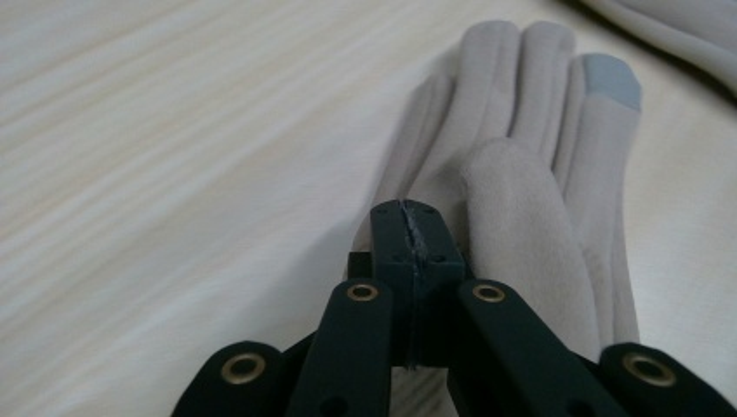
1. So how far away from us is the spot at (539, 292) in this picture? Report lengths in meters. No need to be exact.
~0.09 m
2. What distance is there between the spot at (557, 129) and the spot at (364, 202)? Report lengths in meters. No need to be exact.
~0.07 m
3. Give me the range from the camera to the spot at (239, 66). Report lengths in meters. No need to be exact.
~0.15 m
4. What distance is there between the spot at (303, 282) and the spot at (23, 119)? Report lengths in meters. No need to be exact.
~0.12 m
